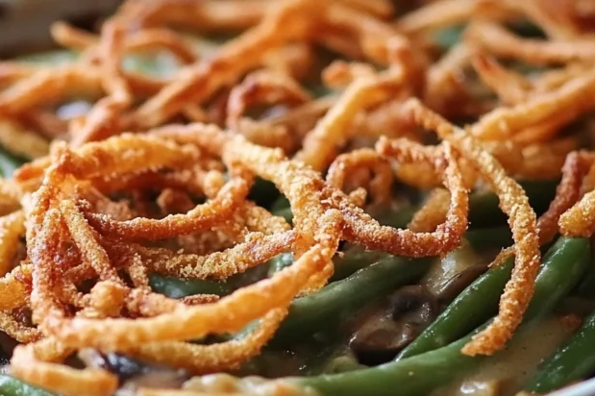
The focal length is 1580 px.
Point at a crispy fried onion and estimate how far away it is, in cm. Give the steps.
Pixel: (516, 223)
Edges: (418, 101), (518, 324)
Apparent size = sqrt((518 - 418)^2 + (324 - 101)^2) = 244 px
Real size ≈ 5.5 cm
Depth = focal length * real size / apparent size = 1580 * 5.5 / 244 = 35.6 cm
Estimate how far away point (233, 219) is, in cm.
37.4
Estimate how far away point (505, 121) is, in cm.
40.5
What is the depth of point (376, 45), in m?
0.468
